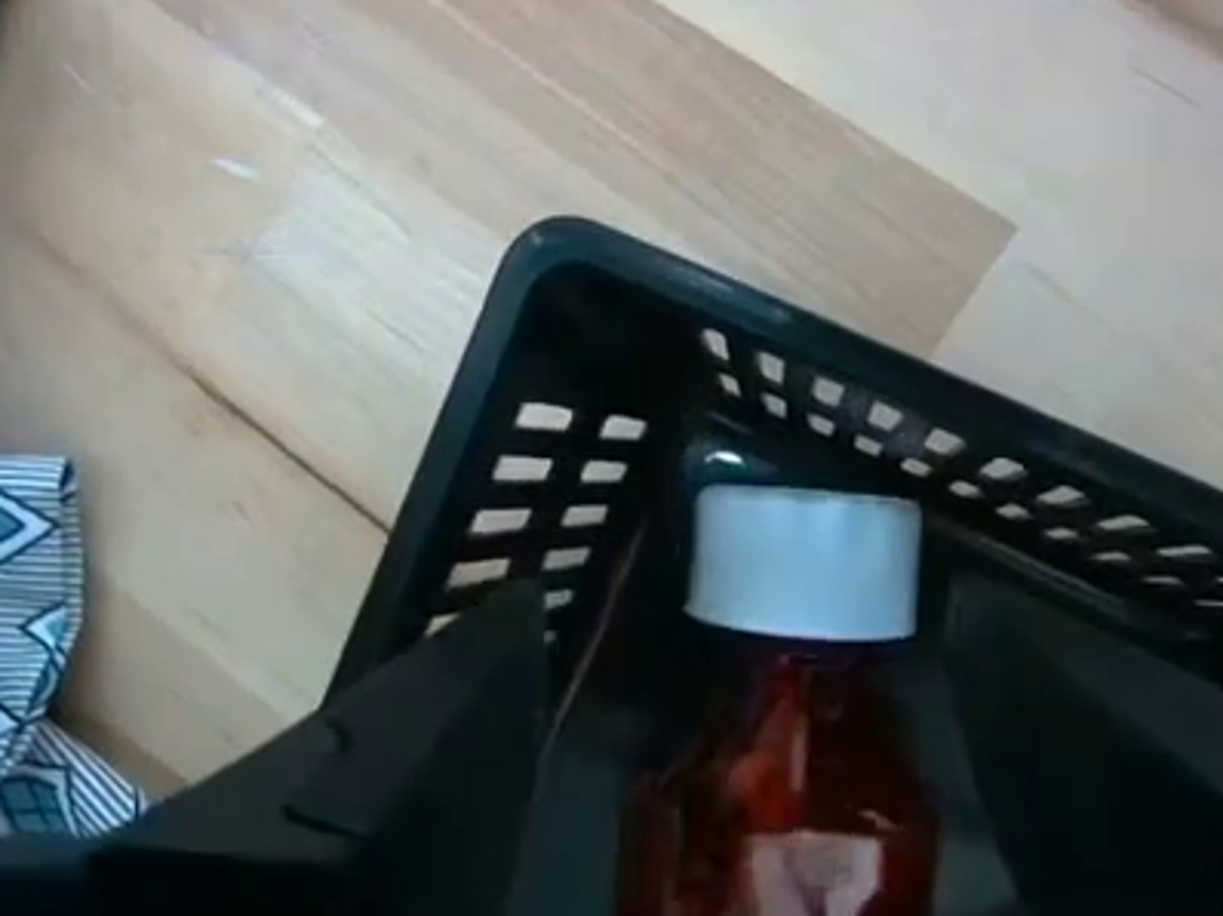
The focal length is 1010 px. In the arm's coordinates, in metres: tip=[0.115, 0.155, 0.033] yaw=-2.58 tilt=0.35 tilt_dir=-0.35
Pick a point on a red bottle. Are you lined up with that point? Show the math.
Red bottle: at (778, 748)
Where the gripper would land: (787, 607)
Offset right in the image ~ 0.000 m
Offset up in the image ~ -0.015 m
Image right, in the arm's axes = (cos(yaw), sin(yaw)) = (cos(-2.58), sin(-2.58)) = (-0.846, -0.533)
Image up, in the arm's axes = (-sin(yaw), cos(yaw)) = (0.533, -0.846)
Move = offset right * image right + offset up * image up = 0.000 * (-0.846, -0.533) + (-0.015) * (0.533, -0.846) = (-0.008, 0.013) m
Goal = tip + move = (0.115, 0.155) + (-0.008, 0.013) = (0.107, 0.168) m
Distance to move = sqrt((-0.008)**2 + 0.013**2) = 0.015 m
Lined up (within 0.02 m)? 0.015 < 0.02, so yes
